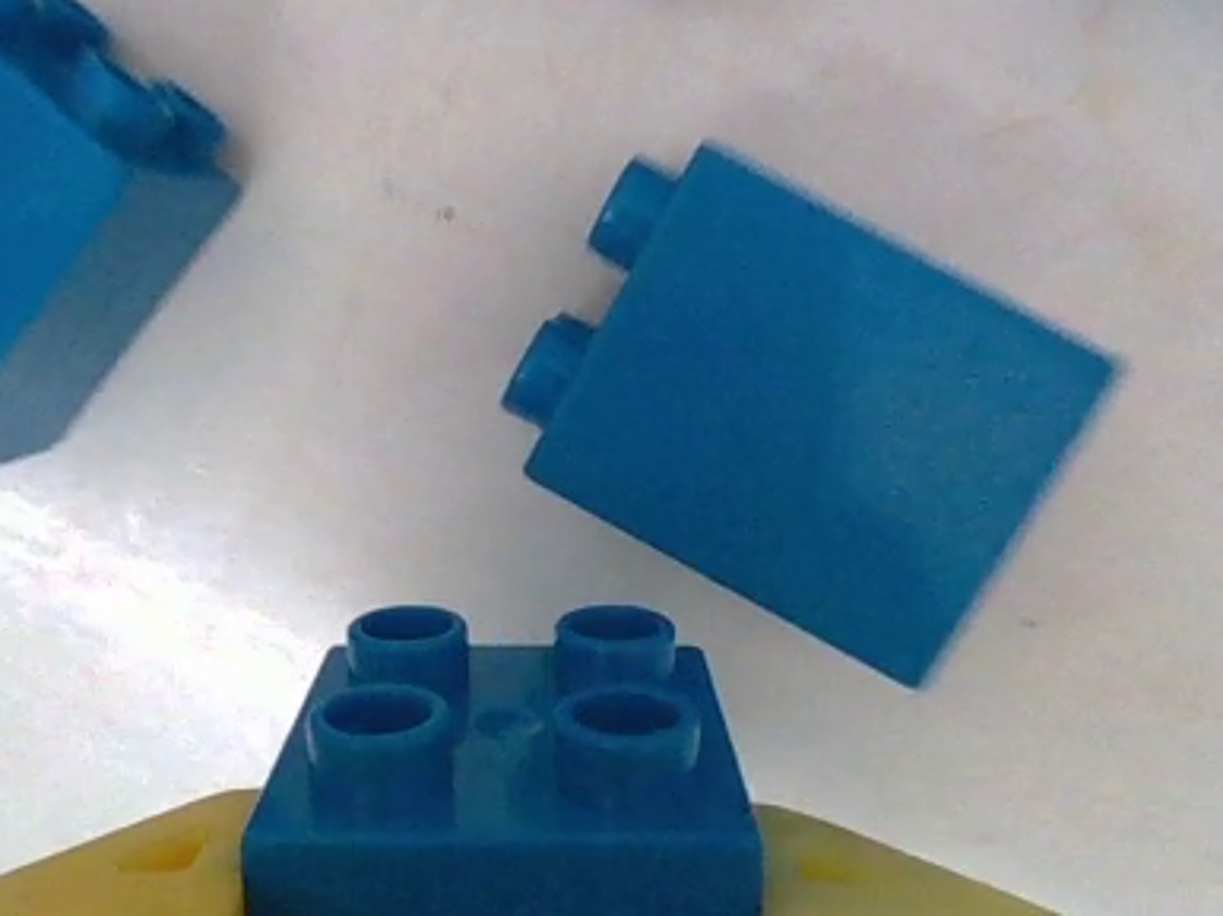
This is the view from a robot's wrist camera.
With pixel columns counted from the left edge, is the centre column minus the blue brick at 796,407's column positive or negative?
negative

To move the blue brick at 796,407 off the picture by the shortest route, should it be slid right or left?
right

